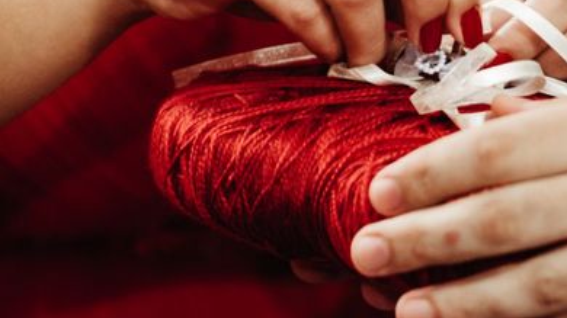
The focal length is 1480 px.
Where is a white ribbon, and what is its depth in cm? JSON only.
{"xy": [454, 82], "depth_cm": 59.3}
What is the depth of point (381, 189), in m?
0.53
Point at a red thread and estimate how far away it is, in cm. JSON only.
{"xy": [284, 156], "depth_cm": 57.2}
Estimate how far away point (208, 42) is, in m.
0.74
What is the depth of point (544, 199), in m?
0.52
